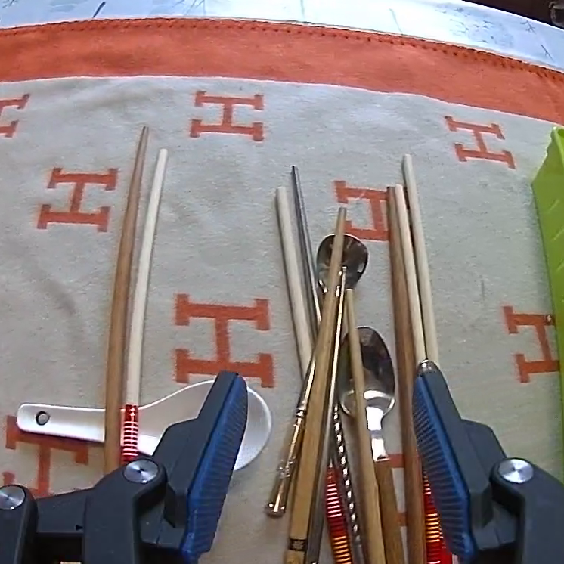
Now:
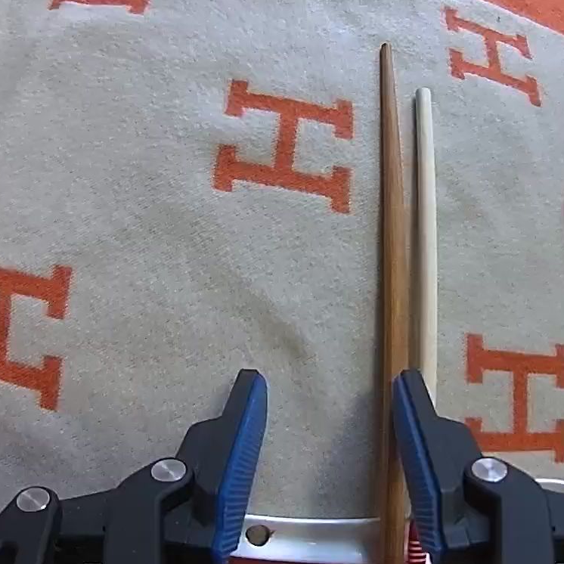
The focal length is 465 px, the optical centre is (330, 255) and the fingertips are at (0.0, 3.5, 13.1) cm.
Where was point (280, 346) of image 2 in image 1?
[62, 307]
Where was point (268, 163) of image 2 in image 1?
[65, 211]
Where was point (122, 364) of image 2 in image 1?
out of view
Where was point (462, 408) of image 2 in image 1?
[170, 341]
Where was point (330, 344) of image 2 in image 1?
[88, 304]
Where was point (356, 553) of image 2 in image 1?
[100, 431]
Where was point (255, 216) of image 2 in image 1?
[56, 240]
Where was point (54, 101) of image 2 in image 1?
out of view
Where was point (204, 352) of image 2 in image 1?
[25, 313]
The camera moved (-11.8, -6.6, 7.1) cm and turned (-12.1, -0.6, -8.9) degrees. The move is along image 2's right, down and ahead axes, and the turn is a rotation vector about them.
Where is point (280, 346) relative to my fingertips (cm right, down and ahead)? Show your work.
In image 1: (62, 307)
Lens distortion: too large to triangulate
Depth by eye ≈ 13.6 cm
Right of the camera = (x - centre x) × depth / focal length = (280 - 330) × 13.6 / 465 = -1.5 cm
Down from the camera = (y - centre y) × depth / focal length = (346 - 255) × 13.6 / 465 = 2.7 cm
From the fingertips = (right, down, depth) - fingertips = (-1.5, 2.7, 13.6) - (0.0, 3.5, 13.1) = (-1.5, -0.8, 0.5) cm
Would the fingertips close on that exact spot? maybe
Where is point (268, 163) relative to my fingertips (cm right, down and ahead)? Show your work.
In image 1: (65, 211)
Lens distortion: too large to triangulate
Depth by eye ≈ 15.1 cm
Right of the camera = (x - centre x) × depth / focal length = (268 - 330) × 15.1 / 465 = -2.0 cm
Down from the camera = (y - centre y) × depth / focal length = (163 - 255) × 15.1 / 465 = -3.0 cm
From the fingertips = (right, down, depth) - fingertips = (-2.0, -3.0, 15.1) - (0.0, 3.5, 13.1) = (-2.0, -6.5, 2.0) cm
Would the fingertips close on that exact spot? no
